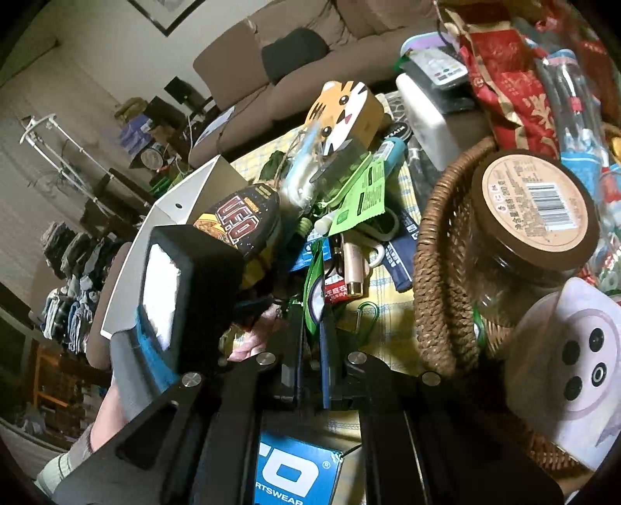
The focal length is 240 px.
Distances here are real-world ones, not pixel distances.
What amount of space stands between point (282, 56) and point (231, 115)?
446mm

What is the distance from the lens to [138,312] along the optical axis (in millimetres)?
133

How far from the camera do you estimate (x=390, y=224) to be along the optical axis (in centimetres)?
25.2

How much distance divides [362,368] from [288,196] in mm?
255

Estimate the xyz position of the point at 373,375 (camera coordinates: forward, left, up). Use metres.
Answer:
(0.069, -0.021, -0.041)

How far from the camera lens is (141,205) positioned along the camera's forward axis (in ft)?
4.775

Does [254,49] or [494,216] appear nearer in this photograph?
[494,216]

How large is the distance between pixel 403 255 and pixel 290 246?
12.8cm

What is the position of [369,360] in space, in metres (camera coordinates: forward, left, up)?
(0.077, -0.022, -0.039)

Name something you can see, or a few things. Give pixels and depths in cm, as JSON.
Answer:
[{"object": "green sachet", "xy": [313, 288], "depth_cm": 11.5}, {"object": "wicker basket", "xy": [431, 249], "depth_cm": 15.5}]

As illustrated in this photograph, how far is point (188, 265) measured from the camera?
9.7 cm

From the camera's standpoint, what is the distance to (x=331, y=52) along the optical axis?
93.6 centimetres

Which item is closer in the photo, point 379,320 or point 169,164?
point 379,320

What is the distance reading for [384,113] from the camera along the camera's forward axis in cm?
34.6

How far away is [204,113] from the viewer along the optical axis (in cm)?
152.1

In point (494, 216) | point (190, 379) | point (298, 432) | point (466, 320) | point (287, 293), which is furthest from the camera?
point (287, 293)

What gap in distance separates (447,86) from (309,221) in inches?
8.55

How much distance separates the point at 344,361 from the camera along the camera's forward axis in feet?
0.260
